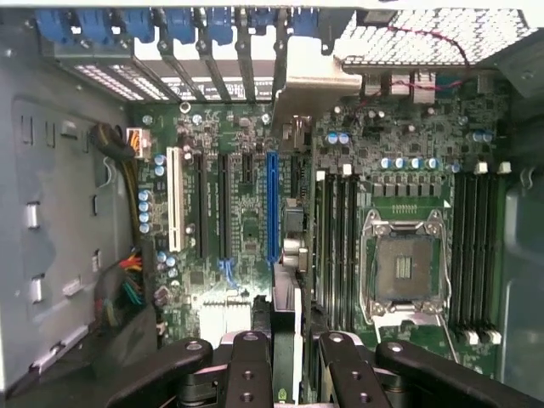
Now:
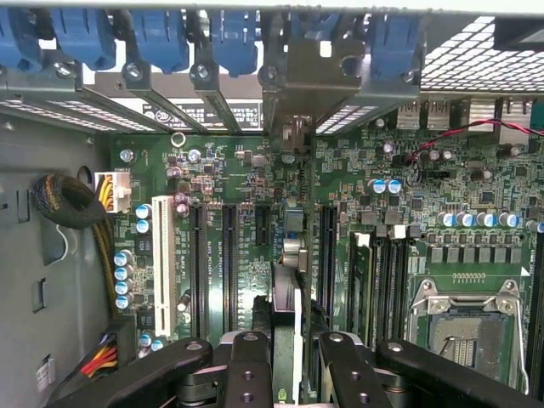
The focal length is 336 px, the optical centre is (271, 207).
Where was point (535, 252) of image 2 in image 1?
[453, 188]
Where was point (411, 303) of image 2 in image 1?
[361, 229]
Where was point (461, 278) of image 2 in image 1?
[399, 209]
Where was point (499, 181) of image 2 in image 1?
[423, 135]
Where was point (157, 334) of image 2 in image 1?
[171, 250]
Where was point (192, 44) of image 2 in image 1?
[197, 28]
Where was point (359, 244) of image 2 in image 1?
[318, 179]
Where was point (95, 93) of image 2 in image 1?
[140, 61]
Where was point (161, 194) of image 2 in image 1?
[173, 146]
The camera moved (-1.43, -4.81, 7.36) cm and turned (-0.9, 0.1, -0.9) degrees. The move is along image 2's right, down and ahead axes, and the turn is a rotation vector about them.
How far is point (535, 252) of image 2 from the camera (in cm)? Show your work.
Same point in image 1: (453, 188)
Lens distortion: small
Corrected for the turn = (453, 188) rotated by (0.9, -0.1, 0.9) degrees = (453, 186)
Disparity in x = 453 − 535 = -82 px
Pixels from centre = 453 − 271 = 182 px
Depth = (focal length × move right − pixels from centre × move ahead) / disparity = (336 × (-1.43) − 182 × 7.36) / (-82) = (-480.48 − 1339.52) / (-82) = -1820 / (-82) = 22.2 cm
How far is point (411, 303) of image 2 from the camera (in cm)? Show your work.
Same point in image 1: (361, 229)
Lens distortion: small
Corrected for the turn = (361, 229) rotated by (0.9, -0.1, 0.9) degrees = (360, 225)
Disparity in y = 225 − 303 = -78 px
Pixels from centre = 225 − 207 = 18 px
Depth = (focal length × move down − pixels from centre × move ahead) / disparity = (336 × (-4.81) − 18 × 7.36) / (-78) = (-1616.16 − 132.48) / (-78) = -1748.64 / (-78) = 22.4 cm
